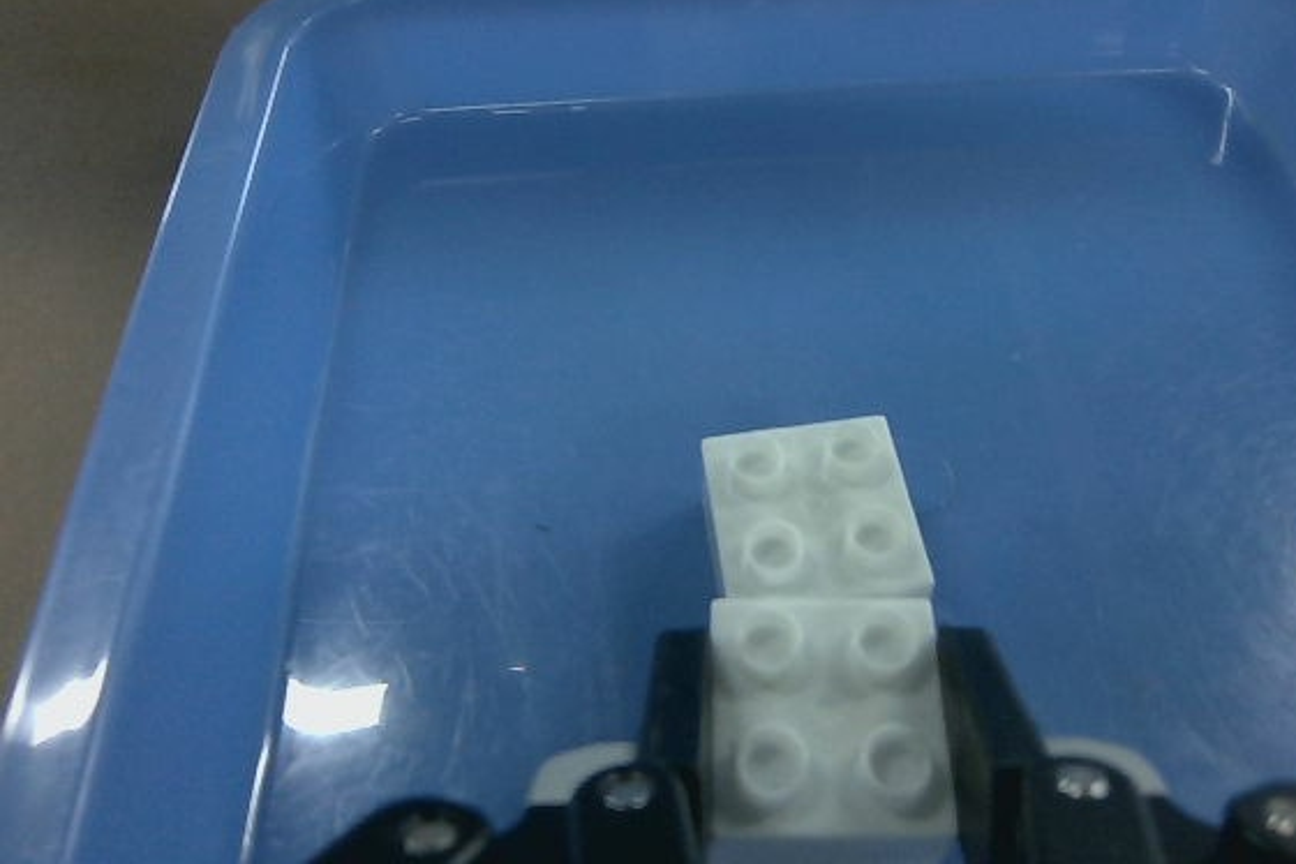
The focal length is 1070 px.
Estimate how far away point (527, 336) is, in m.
0.220
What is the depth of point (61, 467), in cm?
19.8
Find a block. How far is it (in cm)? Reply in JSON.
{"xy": [809, 500], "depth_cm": 16.9}
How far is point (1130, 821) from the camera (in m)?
0.105
